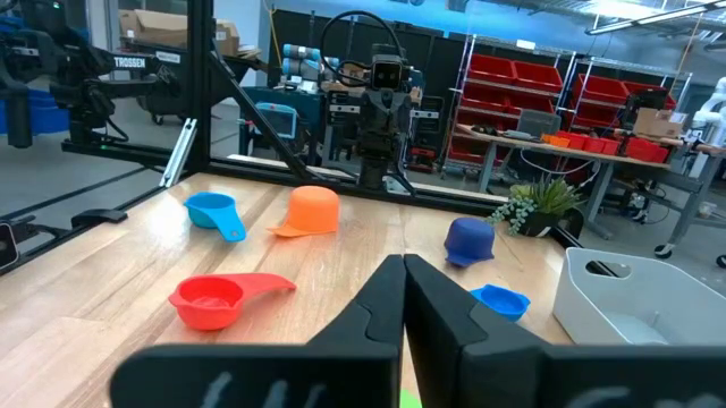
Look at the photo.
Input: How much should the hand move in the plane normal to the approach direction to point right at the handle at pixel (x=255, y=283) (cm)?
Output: Left by 12.0 cm, down by 14.7 cm.
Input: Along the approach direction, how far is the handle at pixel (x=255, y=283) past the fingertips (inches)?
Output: Roughly 8.7 in.
